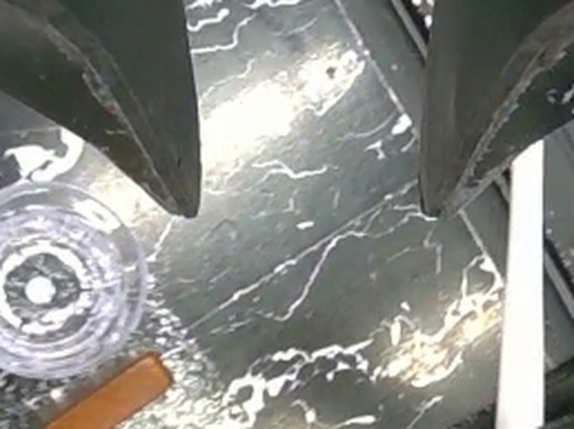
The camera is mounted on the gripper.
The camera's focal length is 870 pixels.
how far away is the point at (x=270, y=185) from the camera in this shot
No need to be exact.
Roughly 499 mm
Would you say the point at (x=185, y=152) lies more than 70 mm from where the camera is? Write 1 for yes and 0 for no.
1
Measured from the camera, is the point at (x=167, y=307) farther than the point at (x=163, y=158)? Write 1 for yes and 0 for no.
1
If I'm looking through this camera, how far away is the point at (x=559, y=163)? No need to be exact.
Roughly 557 mm
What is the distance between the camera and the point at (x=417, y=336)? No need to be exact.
Roughly 514 mm
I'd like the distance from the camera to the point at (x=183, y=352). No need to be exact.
Roughly 470 mm
